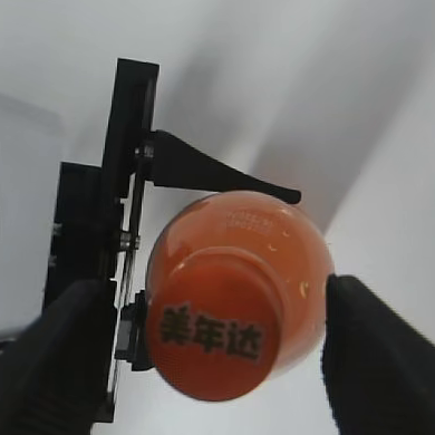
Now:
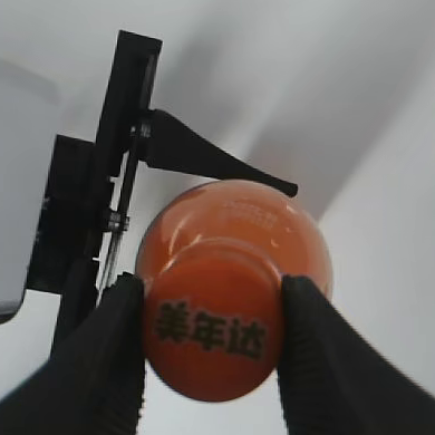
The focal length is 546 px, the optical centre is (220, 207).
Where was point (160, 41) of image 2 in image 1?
[157, 65]
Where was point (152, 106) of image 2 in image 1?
[153, 127]
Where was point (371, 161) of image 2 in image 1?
[374, 162]
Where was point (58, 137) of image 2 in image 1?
[63, 165]
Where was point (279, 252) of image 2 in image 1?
[279, 257]
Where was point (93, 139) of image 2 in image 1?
[99, 164]
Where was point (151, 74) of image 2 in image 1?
[150, 97]
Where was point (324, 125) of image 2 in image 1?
[324, 131]
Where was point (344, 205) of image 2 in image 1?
[351, 208]
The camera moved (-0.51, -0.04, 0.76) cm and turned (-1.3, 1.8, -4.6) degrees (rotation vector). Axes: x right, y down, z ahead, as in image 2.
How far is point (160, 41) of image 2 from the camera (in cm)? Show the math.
Same point in image 1: (157, 65)
Lens distortion: small
Corrected for the turn = (157, 65) rotated by (1.3, -1.8, 4.6) degrees = (151, 46)
Disparity in x = 151 - 160 = -9 px, too small to triangulate
Estimated depth ~ 23.5 cm
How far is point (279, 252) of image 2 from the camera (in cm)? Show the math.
Same point in image 1: (279, 257)
Lens distortion: small
Corrected for the turn = (279, 257) rotated by (1.3, -1.8, 4.6) degrees = (258, 248)
Disparity in x = 258 - 279 = -21 px
Pixels from centre = 258 - 220 = 38 px
Depth = (focal length * move right - pixels from centre * move ahead) / disparity = (546 * (-0.51) - 38 * 0.76) / (-21) = (-278.46 - 28.88) / (-21) = -307.34 / (-21) = 14.6 cm
